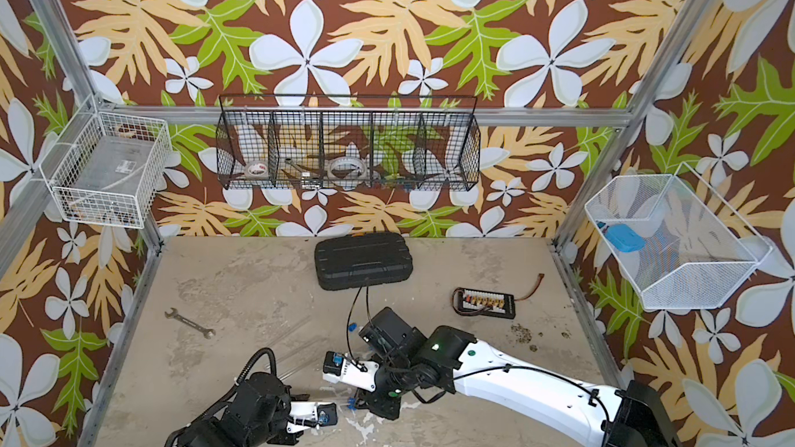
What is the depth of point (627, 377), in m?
0.995
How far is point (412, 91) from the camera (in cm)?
92.7
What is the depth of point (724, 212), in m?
0.733
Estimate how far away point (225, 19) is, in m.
0.808
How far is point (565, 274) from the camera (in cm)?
120.3
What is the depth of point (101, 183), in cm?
84.2
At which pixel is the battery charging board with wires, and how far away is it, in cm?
(467, 300), 107.9 cm
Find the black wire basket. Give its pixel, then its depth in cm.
(295, 142), 101.8 cm
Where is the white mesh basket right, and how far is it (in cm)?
(682, 249), 82.6 cm
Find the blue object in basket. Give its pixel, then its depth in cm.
(625, 239), 87.2 cm
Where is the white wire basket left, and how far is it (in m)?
(106, 166), 0.870 m
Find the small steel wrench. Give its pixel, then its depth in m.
(174, 313), 1.074 m
